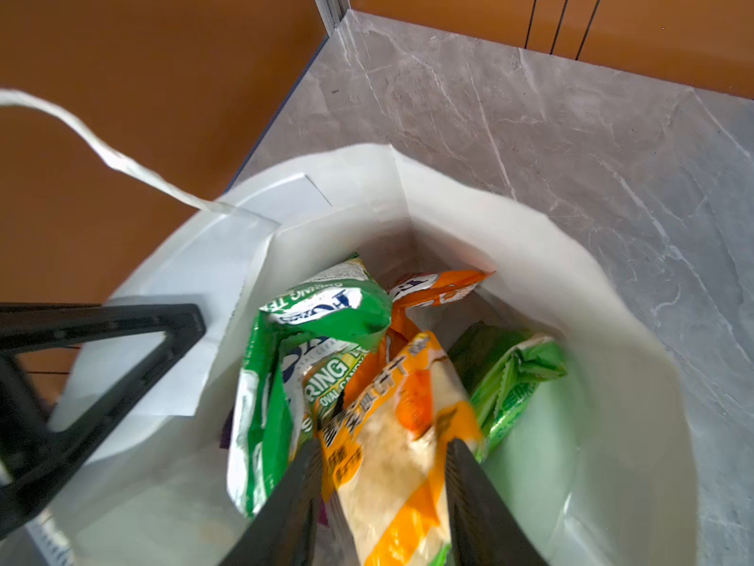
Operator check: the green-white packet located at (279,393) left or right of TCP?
Left.
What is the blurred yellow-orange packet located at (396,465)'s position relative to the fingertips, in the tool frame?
0.5 centimeters to the right; 3.4 centimeters down; 2.1 centimeters forward.
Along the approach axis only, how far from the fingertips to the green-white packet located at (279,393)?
3.6 centimeters.
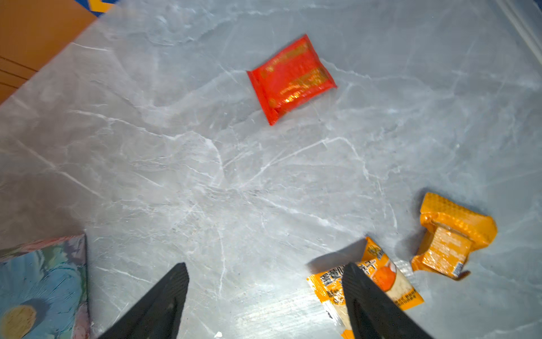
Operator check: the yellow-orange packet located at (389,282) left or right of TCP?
Right.
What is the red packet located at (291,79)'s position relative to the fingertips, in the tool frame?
3.2 centimeters to the right; 7.1 centimeters up; 20.5 centimeters forward.
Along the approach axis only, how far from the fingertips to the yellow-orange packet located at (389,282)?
6.9 centimeters.
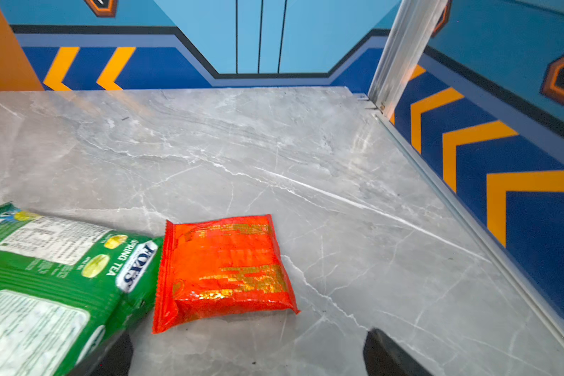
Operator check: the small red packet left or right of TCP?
Left.
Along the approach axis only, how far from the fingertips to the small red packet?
7.2 centimeters.
